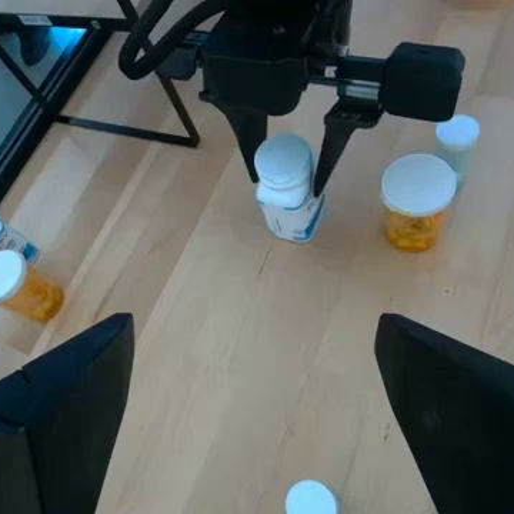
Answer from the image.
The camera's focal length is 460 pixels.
Q: To tow the smaller white-capped bottle located at (x=461, y=134) farther from the white bottle located at (x=284, y=159), which way should the robot drag it, right or left?
A: right
Q: After turning this image a quarter turn counterclockwise, is the white bottle located at (x=284, y=159) below or above the white cap located at (x=417, y=179)?
A: below
Q: If this image were split down the middle into two tiles, which tile would hold the smaller white-capped bottle located at (x=461, y=134), left or right?
A: right
